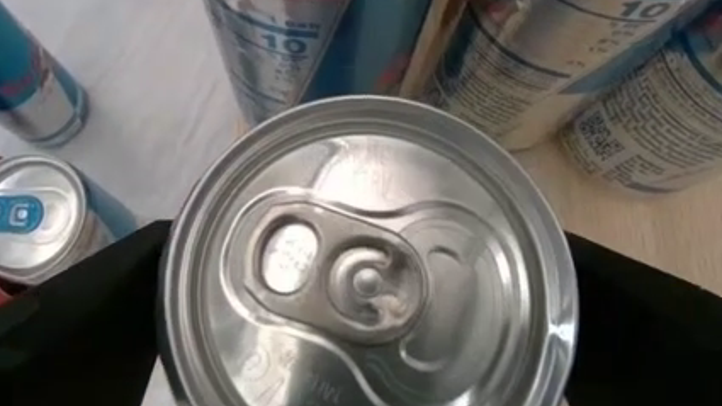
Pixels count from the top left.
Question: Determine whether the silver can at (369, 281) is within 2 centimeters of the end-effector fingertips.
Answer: no

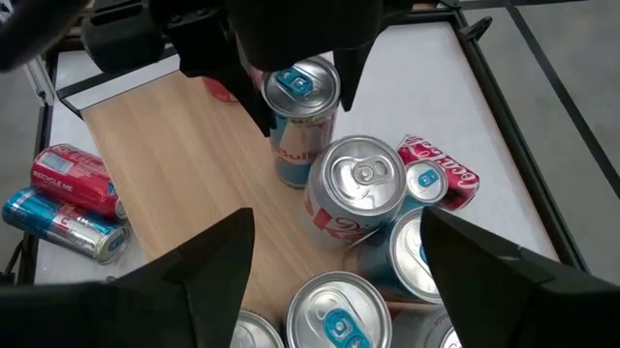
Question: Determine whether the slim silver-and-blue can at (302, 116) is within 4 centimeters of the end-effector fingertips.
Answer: no

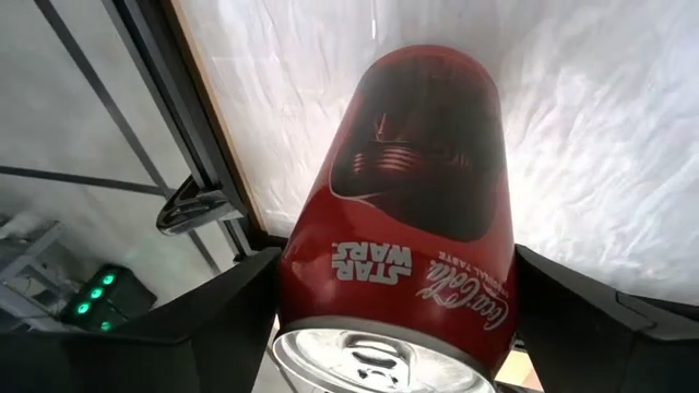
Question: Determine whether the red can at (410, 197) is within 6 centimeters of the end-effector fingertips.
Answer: yes

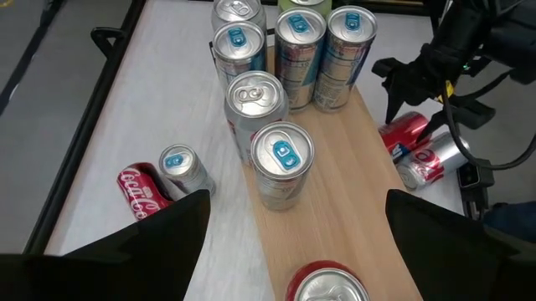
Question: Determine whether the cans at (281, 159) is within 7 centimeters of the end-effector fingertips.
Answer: no

